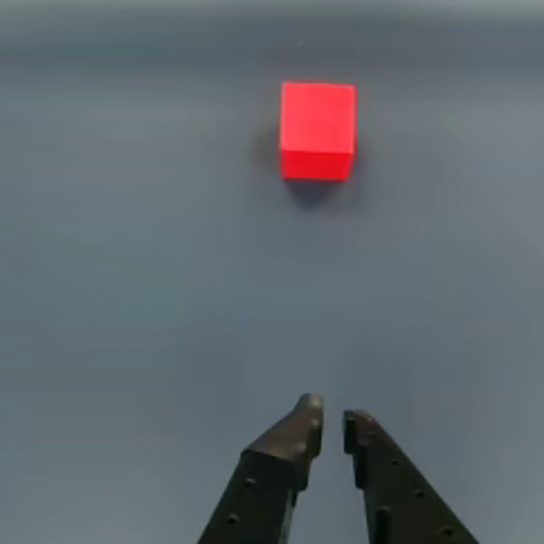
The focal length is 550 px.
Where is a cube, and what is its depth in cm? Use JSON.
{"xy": [315, 129], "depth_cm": 22.1}
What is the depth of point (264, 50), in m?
0.252
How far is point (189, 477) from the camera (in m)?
0.222
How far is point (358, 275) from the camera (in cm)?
23.9
